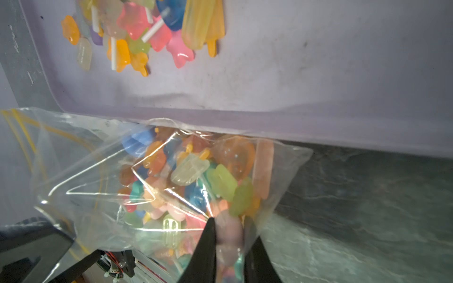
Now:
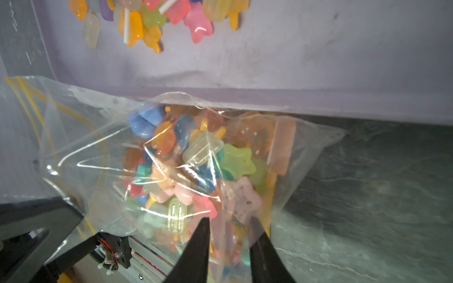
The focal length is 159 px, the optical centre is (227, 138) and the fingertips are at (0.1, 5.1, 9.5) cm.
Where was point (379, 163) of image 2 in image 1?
[358, 183]
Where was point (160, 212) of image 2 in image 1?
[155, 228]
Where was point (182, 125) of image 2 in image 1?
[170, 146]
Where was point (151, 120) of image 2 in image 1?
[142, 140]
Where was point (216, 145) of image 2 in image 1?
[202, 166]
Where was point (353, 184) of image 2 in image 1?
[334, 202]
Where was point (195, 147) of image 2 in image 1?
[182, 169]
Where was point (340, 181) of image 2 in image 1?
[322, 199]
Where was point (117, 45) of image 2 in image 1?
[108, 68]
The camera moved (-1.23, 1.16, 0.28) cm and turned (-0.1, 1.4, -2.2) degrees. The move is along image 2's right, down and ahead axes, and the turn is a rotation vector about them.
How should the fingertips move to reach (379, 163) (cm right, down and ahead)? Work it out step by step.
In image 1: (358, 183)
Lens distortion: small
Corrected for the turn = (358, 183) rotated by (0.1, -1.4, 2.2) degrees = (350, 187)
Shift in x = 350 - 379 = -29 px
Pixels from centre = 350 - 227 = 123 px
Depth = (focal length × move right - pixels from centre × move ahead) / shift = (159 × (-1.23) - 123 × 0.28) / (-29) = (-195.57 - 34.44) / (-29) = -230.01 / (-29) = 7.9 cm
Right of the camera = (x - centre x) × depth / focal length = (379 - 227) × 7.9 / 159 = 7.6 cm
Down from the camera = (y - centre y) × depth / focal length = (163 - 138) × 7.9 / 159 = 1.2 cm
Offset = (right, down, depth) - fingertips = (7.6, 1.2, 7.9) - (0.1, 5.1, 9.5) = (7.5, -3.9, -1.6) cm
Would the fingertips close on that exact spot? no
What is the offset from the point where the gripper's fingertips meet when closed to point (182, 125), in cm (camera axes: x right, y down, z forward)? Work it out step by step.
In image 1: (170, 146)
Lens distortion: small
Corrected for the turn = (170, 146) rotated by (0.1, -1.4, 2.2) degrees = (165, 144)
Shift in y = 144 - 125 = 19 px
Pixels from centre = 144 - 138 = 6 px
Depth = (focal length × move down - pixels from centre × move ahead) / shift = (159 × 1.16 - 6 × 0.28) / 19 = (184.44 - 1.68) / 19 = 182.76 / 19 = 9.6 cm
Right of the camera = (x - centre x) × depth / focal length = (182 - 227) × 9.6 / 159 = -2.7 cm
Down from the camera = (y - centre y) × depth / focal length = (125 - 138) × 9.6 / 159 = -0.8 cm
Offset = (right, down, depth) - fingertips = (-2.7, -0.8, 9.6) - (0.1, 5.1, 9.5) = (-2.8, -5.9, 0.1) cm
Would the fingertips close on that exact spot? no
